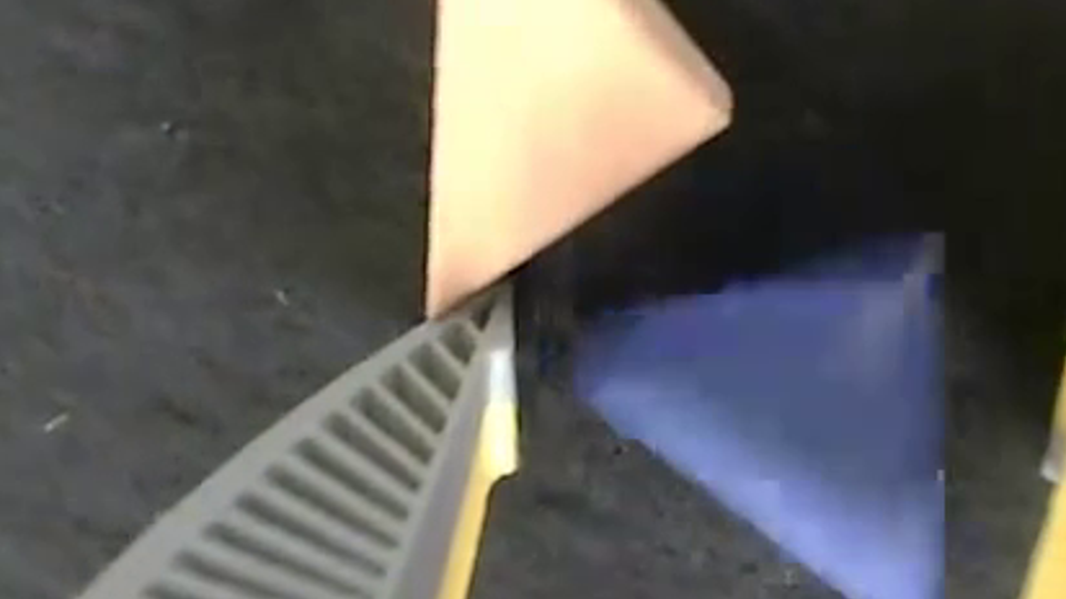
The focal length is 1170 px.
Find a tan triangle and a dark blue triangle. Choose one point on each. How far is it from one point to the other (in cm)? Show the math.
Tan triangle: pixel (540, 73), depth ≈ 10.1 cm
Dark blue triangle: pixel (796, 422), depth ≈ 11.0 cm
Gap in the image plane ≈ 4.0 cm
Depth gap = 11.0 − 10.1 = 0.9 cm
Straight-line distance = √(gap in the image plane² + depth gap²) = √(4.0² + 0.9²) = 4.1 cm
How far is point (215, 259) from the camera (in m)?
0.12
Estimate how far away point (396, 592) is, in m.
0.09
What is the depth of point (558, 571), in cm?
13.1
